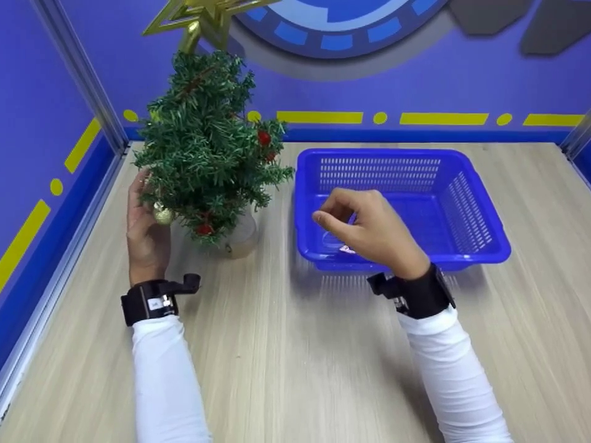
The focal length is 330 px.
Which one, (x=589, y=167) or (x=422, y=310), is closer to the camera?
(x=422, y=310)

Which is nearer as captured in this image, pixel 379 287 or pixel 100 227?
pixel 379 287

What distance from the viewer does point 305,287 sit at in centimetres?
60.1

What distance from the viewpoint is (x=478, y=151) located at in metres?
0.835

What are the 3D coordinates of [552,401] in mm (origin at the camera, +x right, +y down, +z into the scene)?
(384, 270, 491)

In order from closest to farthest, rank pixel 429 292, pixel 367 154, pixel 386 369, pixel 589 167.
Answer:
pixel 429 292
pixel 386 369
pixel 367 154
pixel 589 167

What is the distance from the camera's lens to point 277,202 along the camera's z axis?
0.730m

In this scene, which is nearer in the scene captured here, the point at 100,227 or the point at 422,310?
the point at 422,310

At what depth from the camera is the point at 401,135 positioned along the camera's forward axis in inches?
33.71

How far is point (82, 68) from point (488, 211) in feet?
2.866

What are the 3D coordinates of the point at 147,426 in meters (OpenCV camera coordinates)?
(-0.183, 0.255, 0.410)

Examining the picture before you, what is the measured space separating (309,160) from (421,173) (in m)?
0.248

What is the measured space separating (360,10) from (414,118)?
29.8cm

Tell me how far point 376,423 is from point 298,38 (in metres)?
0.714

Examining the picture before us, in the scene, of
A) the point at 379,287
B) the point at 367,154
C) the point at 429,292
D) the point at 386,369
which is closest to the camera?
the point at 429,292

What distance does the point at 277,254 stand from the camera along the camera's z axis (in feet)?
2.112

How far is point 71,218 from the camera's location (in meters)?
0.721

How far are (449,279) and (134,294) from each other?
54.7cm

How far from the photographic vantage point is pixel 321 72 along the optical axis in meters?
0.748

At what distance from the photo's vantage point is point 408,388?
500 millimetres

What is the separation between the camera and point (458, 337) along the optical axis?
40.0cm

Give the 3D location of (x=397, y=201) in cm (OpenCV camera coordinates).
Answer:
(22.8, -4.6, 72.9)

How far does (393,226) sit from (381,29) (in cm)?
48.8
